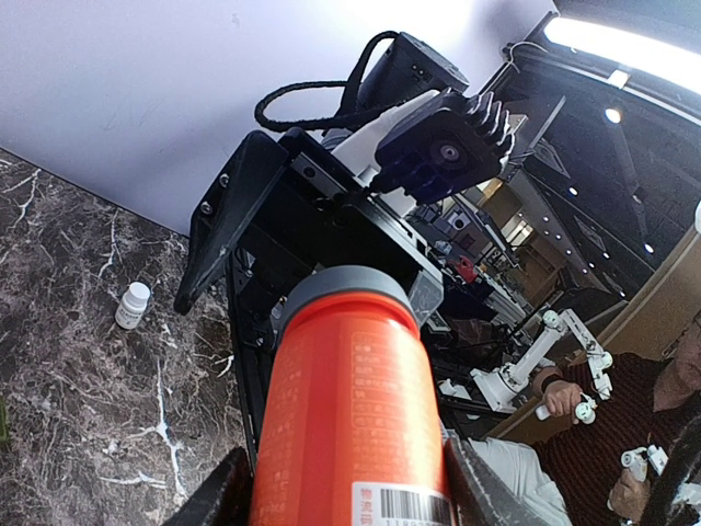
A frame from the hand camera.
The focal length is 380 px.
point (629,218) z distance from camera ... 385.4 cm
shallower of point (437,507) and point (443,34) ... point (437,507)
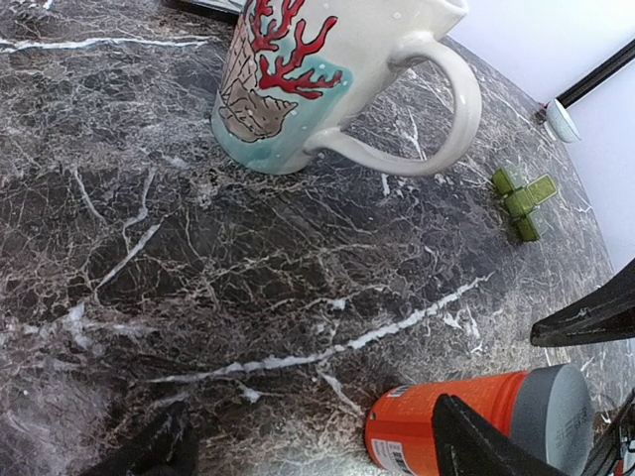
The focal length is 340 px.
point (409,417) z distance from camera ... 14.1 cm
shallower of point (525,158) and point (470,216) ... point (470,216)
